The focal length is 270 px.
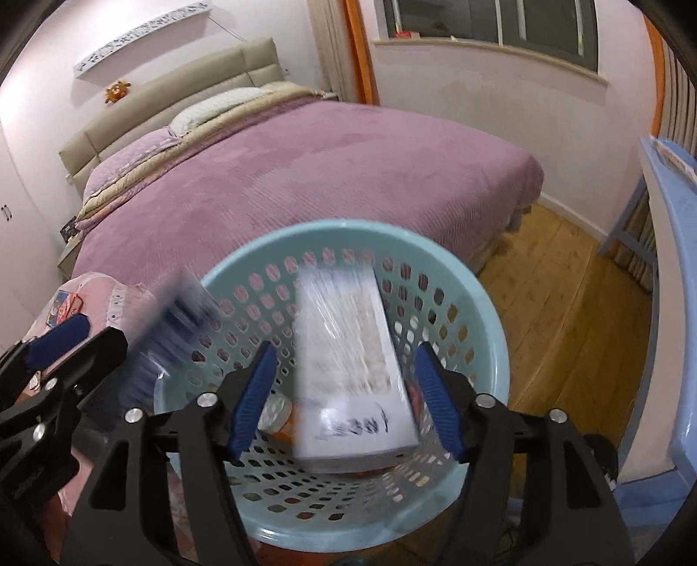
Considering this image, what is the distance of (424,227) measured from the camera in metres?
0.528

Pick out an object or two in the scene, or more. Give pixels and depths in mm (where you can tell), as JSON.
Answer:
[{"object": "orange-capped container", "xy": [279, 418]}, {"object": "blue table", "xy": [671, 243]}, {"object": "light blue perforated basket", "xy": [487, 330], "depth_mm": 163}]

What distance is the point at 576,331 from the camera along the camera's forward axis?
0.769m

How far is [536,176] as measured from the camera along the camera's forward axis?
2.524ft

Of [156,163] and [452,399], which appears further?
[156,163]

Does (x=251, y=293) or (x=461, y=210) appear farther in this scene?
(x=461, y=210)

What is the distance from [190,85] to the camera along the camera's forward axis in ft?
4.309

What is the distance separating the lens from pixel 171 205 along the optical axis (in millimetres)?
797

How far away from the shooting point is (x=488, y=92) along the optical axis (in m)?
1.119

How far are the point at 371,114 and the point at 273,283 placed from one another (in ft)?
3.618

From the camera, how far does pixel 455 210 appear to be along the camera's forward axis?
56.7cm

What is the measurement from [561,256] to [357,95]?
1.901 meters

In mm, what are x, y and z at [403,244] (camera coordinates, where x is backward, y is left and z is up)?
(-229, -47, 34)

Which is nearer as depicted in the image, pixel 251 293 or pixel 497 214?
pixel 251 293

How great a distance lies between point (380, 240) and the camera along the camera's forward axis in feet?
0.791

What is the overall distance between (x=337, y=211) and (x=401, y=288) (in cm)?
34.9

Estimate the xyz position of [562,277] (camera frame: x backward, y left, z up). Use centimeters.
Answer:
(-93.9, -97.2, 2.2)

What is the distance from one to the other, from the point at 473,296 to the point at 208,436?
181 millimetres
